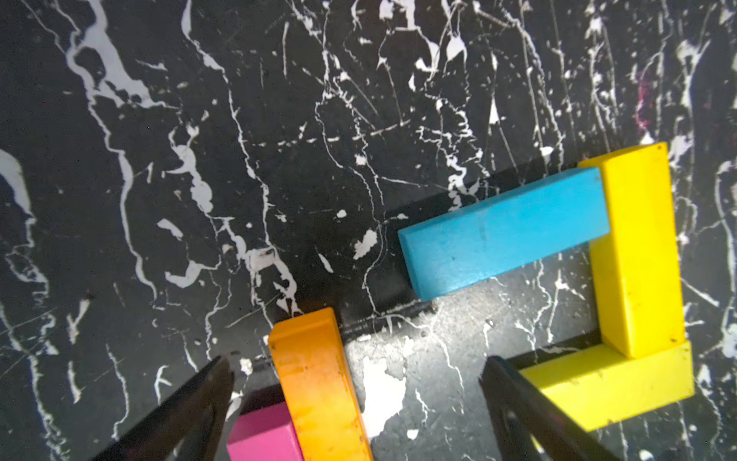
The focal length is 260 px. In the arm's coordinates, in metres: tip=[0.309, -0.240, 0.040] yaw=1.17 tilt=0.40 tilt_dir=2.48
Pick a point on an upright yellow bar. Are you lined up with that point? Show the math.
Upright yellow bar: pixel (638, 247)
Going straight down, the gripper lands at: (354, 333)
Gap right in the image ~ 0.126 m
Gap up in the image ~ 0.039 m
Image right, in the arm's axes = (cos(yaw), sin(yaw)) = (cos(1.17), sin(1.17)) = (0.390, 0.921)
Image up, in the arm's axes = (-sin(yaw), cos(yaw)) = (-0.921, 0.390)
Move = gap right * image right + gap up * image up = 0.126 * (0.390, 0.921) + 0.039 * (-0.921, 0.390) = (0.013, 0.131) m
Goal = tip + move = (0.309, -0.240) + (0.013, 0.131) = (0.322, -0.109) m
Distance to move = sqrt(0.013**2 + 0.131**2) = 0.132 m
Lined up (within 0.02 m)? 0.132 >= 0.02, so no
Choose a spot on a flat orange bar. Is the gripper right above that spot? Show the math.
Flat orange bar: pixel (318, 382)
Going straight down, the gripper lands at: (354, 333)
Gap right in the image ~ -0.016 m
Gap up in the image ~ -0.013 m
Image right, in the arm's axes = (cos(yaw), sin(yaw)) = (cos(1.17), sin(1.17)) = (0.390, 0.921)
Image up, in the arm's axes = (-sin(yaw), cos(yaw)) = (-0.921, 0.390)
Move = gap right * image right + gap up * image up = -0.016 * (0.390, 0.921) + (-0.013) * (-0.921, 0.390) = (0.006, -0.020) m
Goal = tip + move = (0.309, -0.240) + (0.006, -0.020) = (0.315, -0.260) m
Distance to move = sqrt(0.006**2 + (-0.020)**2) = 0.021 m
Lined up (within 0.02 m)? 0.021 >= 0.02, so no
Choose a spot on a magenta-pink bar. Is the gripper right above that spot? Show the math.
Magenta-pink bar: pixel (263, 434)
Going straight down, the gripper lands at: (354, 333)
Gap right in the image ~ -0.041 m
Gap up in the image ~ -0.035 m
Image right, in the arm's axes = (cos(yaw), sin(yaw)) = (cos(1.17), sin(1.17)) = (0.390, 0.921)
Image up, in the arm's axes = (-sin(yaw), cos(yaw)) = (-0.921, 0.390)
Move = gap right * image right + gap up * image up = -0.041 * (0.390, 0.921) + (-0.035) * (-0.921, 0.390) = (0.016, -0.051) m
Goal = tip + move = (0.309, -0.240) + (0.016, -0.051) = (0.325, -0.291) m
Distance to move = sqrt(0.016**2 + (-0.051)**2) = 0.053 m
Lined up (within 0.02 m)? 0.053 >= 0.02, so no
